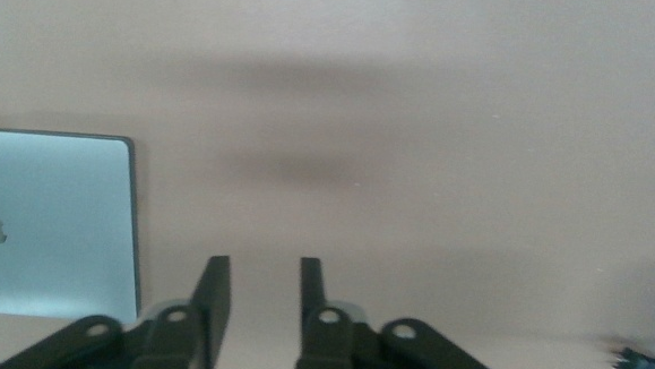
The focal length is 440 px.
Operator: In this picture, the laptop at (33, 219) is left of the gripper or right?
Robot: left
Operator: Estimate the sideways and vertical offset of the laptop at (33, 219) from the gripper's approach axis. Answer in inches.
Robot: 10.3 inches left; 2.8 inches down
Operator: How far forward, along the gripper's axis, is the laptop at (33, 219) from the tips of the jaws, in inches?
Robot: 11.3 inches
